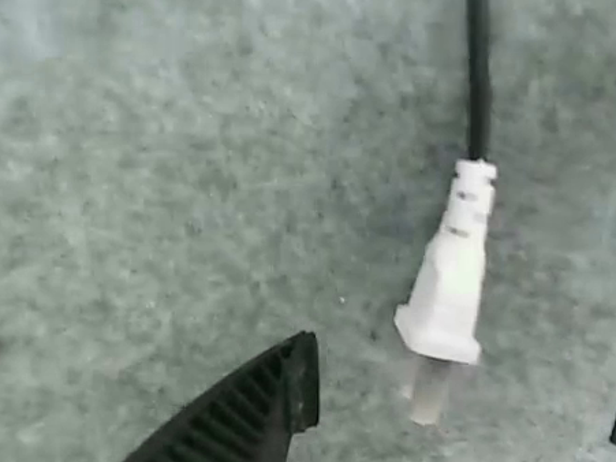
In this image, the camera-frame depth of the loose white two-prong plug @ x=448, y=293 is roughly 14 cm.
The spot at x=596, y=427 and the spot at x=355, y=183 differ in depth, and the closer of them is the spot at x=355, y=183.
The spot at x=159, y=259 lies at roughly 15 cm from the camera.
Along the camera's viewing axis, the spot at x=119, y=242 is 15 cm out.
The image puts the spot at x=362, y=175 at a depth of 14 cm.
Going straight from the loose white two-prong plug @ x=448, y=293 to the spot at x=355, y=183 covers 3 cm.
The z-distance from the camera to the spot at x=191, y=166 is 14 cm.
